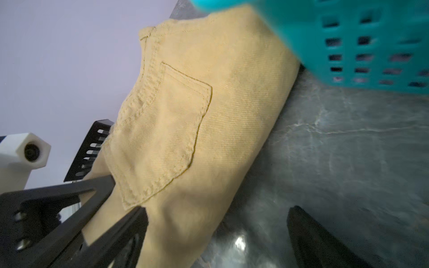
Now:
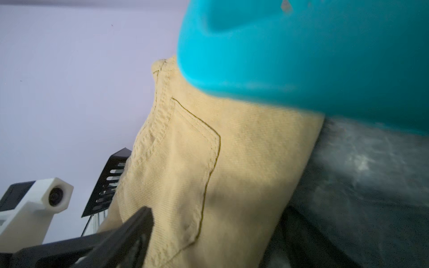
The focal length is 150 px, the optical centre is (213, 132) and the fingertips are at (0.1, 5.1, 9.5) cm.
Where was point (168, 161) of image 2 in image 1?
[158, 120]
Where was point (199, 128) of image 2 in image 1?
[190, 85]
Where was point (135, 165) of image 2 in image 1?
[123, 123]
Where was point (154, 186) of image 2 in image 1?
[143, 140]
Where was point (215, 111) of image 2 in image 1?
[206, 67]
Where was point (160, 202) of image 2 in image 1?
[149, 152]
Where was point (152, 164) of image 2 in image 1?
[141, 122]
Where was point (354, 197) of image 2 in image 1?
[315, 132]
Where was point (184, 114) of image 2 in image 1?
[176, 75]
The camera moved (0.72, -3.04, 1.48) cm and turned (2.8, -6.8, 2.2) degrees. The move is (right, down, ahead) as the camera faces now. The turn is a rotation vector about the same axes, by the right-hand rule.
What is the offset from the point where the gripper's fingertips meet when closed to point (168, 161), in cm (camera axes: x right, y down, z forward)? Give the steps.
In image 1: (158, 120)
Lens distortion: small, but non-square pixels can throw off triangulation
Estimated depth ≈ 14.6 cm
Right of the camera = (x − centre x) × depth / focal length = (168 − 213) × 14.6 / 150 = -4.4 cm
Down from the camera = (y − centre y) × depth / focal length = (161 − 132) × 14.6 / 150 = 2.8 cm
From the fingertips = (right, down, depth) − fingertips = (-4.4, 2.8, 14.6) − (0.1, 5.1, 9.5) = (-4.5, -2.3, 5.1) cm
Is that point where the fingertips would close? no
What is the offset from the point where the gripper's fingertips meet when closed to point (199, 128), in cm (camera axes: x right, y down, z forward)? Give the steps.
In image 1: (190, 85)
Lens distortion: small, but non-square pixels can throw off triangulation
Estimated depth ≈ 12.8 cm
Right of the camera = (x − centre x) × depth / focal length = (199 − 213) × 12.8 / 150 = -1.2 cm
Down from the camera = (y − centre y) × depth / focal length = (128 − 132) × 12.8 / 150 = -0.3 cm
From the fingertips = (right, down, depth) − fingertips = (-1.2, -0.3, 12.8) − (0.1, 5.1, 9.5) = (-1.3, -5.4, 3.3) cm
Is that point where the fingertips would close? no
